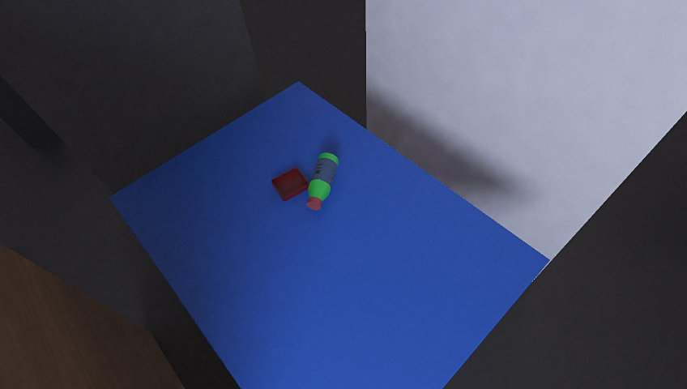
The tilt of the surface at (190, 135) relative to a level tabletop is 90 deg.
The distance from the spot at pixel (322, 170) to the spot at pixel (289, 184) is 0.090 metres.
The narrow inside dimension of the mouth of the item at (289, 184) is 0.055 metres.
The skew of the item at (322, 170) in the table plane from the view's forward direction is 17 deg.
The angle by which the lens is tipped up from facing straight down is 35 deg.
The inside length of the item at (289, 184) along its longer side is 0.062 metres.
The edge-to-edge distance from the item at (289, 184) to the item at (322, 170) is 0.006 metres.
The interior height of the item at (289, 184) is 0.013 metres.
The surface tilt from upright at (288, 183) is 90 deg.
